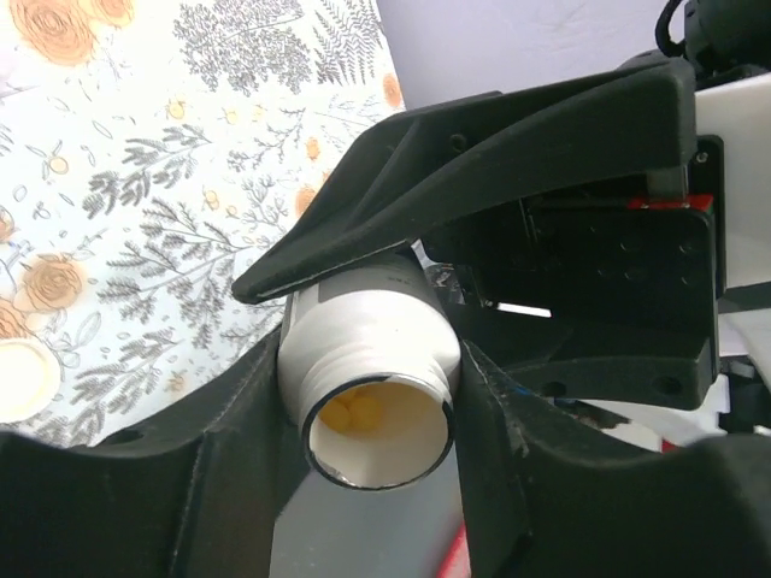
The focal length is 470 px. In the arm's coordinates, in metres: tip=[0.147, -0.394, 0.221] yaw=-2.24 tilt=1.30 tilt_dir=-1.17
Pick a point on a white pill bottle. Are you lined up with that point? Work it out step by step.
White pill bottle: pixel (370, 348)
Going straight down, the gripper lands at: (56, 349)
Error right in the image ≈ -0.033 m, ignoring height (the point only appears right of the landing spot because of the viewpoint)
Error up in the image ≈ 0.000 m
Image right, in the arm's axes = (cos(yaw), sin(yaw)) = (cos(-2.24), sin(-2.24)) = (-0.620, -0.784)
Image up, in the arm's axes = (-sin(yaw), cos(yaw)) = (0.784, -0.620)
Move = error right * image right + error up * image up = -0.033 * (-0.620, -0.784) + 0.000 * (0.784, -0.620) = (0.020, 0.026) m
Target = tip + move = (0.147, -0.394) + (0.020, 0.026) = (0.167, -0.368) m
Length of the move = sqrt(0.020^2 + 0.026^2) = 0.033 m
Lined up (within 0.02 m)? 0.033 >= 0.02, so no
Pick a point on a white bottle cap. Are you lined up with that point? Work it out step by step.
White bottle cap: pixel (30, 372)
Going straight down, the gripper lands at: (56, 349)
Error right in the image ≈ -0.011 m
Error up in the image ≈ -0.011 m
Image right, in the arm's axes = (cos(yaw), sin(yaw)) = (cos(-2.24), sin(-2.24)) = (-0.620, -0.784)
Image up, in the arm's axes = (-sin(yaw), cos(yaw)) = (0.784, -0.620)
Move = error right * image right + error up * image up = -0.011 * (-0.620, -0.784) + (-0.011) * (0.784, -0.620) = (-0.002, 0.015) m
Target = tip + move = (0.147, -0.394) + (-0.002, 0.015) = (0.145, -0.379) m
Length of the move = sqrt((-0.002)^2 + 0.015^2) = 0.015 m
Lined up (within 0.02 m)? 0.015 < 0.02, so yes
